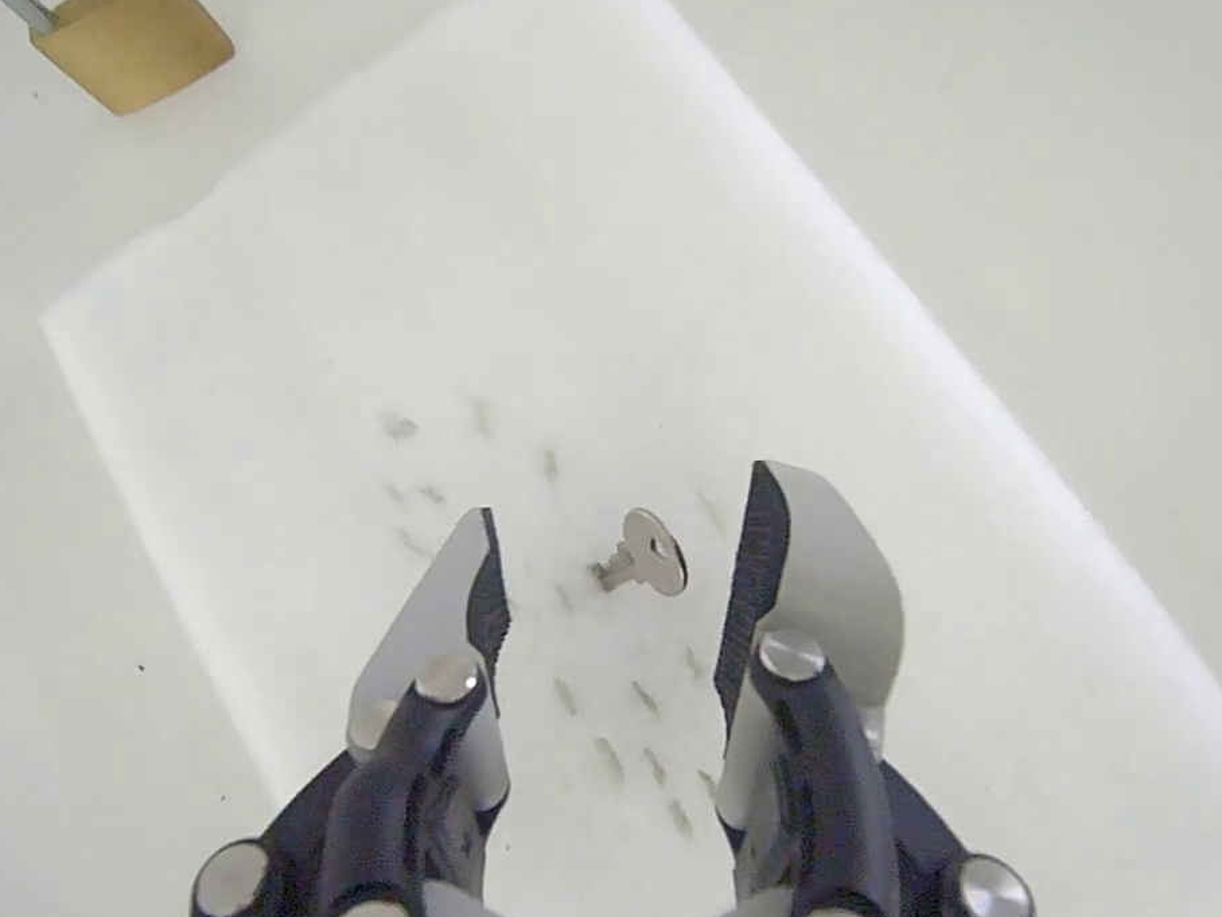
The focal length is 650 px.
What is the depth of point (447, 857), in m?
0.07
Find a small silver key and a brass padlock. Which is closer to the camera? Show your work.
Small silver key: at (643, 556), depth ≈ 14.7 cm
Brass padlock: at (117, 22), depth ≈ 17.0 cm
Depths: 14.7 < 17.0
Closer to the camera: small silver key
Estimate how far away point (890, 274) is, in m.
0.15
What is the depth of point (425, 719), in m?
0.08
